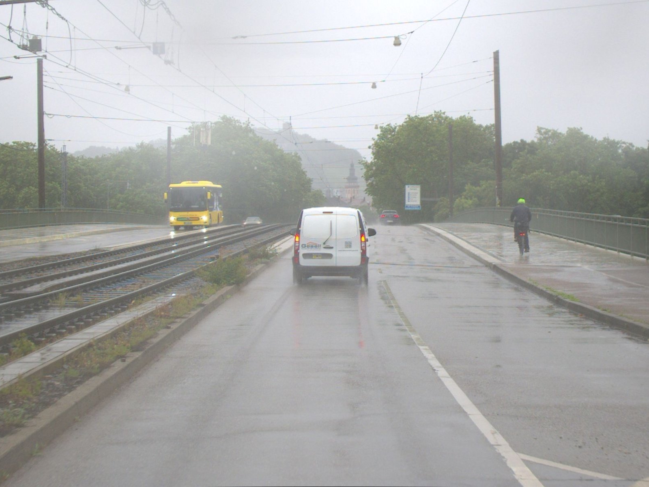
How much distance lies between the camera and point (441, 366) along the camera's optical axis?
14.6m

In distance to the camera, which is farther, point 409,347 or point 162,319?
point 162,319

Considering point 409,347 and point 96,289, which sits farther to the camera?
point 96,289

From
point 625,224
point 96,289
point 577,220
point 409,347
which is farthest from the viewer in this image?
point 577,220

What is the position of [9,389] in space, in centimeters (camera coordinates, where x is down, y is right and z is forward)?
(111, -241, 1061)

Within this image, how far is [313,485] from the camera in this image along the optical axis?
8.10 metres

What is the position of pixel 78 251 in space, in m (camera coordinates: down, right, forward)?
(0.25, -8.14, 46.01)

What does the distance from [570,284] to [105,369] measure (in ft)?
58.4

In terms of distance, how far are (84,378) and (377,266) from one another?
19.0 metres

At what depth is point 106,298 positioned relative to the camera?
24.8m

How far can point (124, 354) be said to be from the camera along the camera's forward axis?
14.1 metres

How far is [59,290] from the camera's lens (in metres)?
27.3

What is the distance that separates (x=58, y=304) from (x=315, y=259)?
8230mm

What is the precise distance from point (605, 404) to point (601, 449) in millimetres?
2360

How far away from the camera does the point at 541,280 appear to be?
1216 inches

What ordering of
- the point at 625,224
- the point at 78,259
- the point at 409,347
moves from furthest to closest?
1. the point at 625,224
2. the point at 78,259
3. the point at 409,347

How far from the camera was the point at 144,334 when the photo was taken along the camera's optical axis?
16.3 metres

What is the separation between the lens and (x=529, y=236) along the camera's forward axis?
146 feet

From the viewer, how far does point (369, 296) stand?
102ft

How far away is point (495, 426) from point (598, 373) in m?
3.81

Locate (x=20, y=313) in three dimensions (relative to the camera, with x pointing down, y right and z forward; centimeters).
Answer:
(108, -472, 2154)

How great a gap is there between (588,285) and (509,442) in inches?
788

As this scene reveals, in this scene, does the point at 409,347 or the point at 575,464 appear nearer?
the point at 575,464
